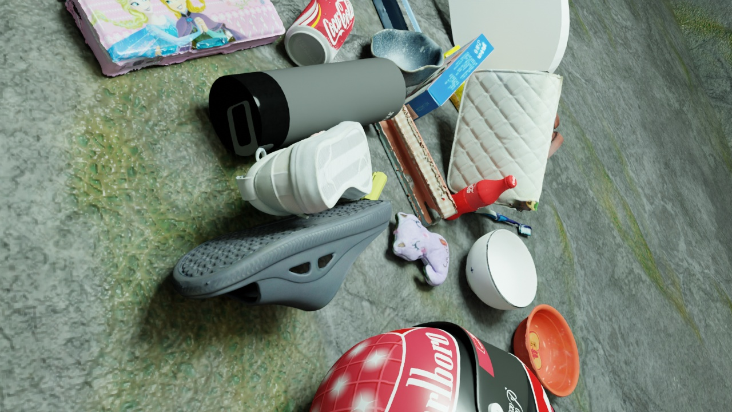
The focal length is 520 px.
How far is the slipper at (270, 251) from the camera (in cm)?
51.8
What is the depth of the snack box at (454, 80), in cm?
76.6
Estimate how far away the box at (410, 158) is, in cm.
73.0
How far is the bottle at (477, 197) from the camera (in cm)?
72.7
